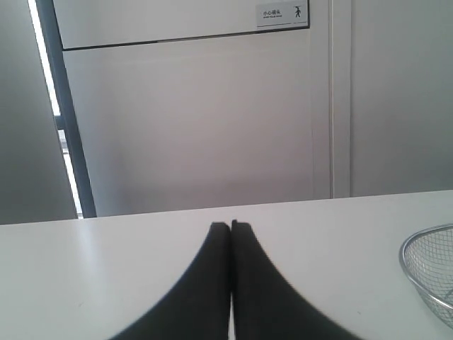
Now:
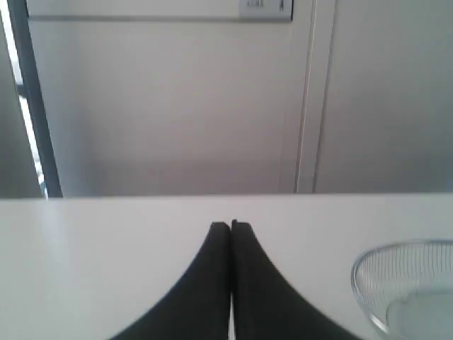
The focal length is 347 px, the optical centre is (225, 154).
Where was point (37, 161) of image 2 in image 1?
[75, 193]
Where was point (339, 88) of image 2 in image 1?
[364, 94]
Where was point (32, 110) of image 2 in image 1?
[70, 143]
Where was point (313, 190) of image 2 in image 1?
hidden
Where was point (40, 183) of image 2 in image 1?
[78, 212]
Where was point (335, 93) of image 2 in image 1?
[361, 100]
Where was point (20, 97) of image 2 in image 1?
[59, 131]
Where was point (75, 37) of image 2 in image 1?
[107, 71]
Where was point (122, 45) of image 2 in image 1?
[149, 74]
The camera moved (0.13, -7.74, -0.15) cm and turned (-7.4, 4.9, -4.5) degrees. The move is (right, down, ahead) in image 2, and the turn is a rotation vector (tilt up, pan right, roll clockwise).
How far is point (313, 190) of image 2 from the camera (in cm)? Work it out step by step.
In image 1: hidden, so can't triangulate
Depth ≈ 107.4 cm
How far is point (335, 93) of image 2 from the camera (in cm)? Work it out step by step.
In image 1: (361, 100)
Lens distortion: small
Without the rotation = (361, 100) rotated by (7.4, -4.9, 4.5) degrees = (336, 65)
Disparity in y = 65 - 93 = -28 px
Pixels from centre = 65 - 154 = -89 px
Depth = (focal length · move down - pixels from centre · move ahead) / disparity = (347 · (-7.74) - (-89) · (-0.15)) / (-28) = (-2685.78 - 13.35) / (-28) = -2699.13 / (-28) = 96.4 cm
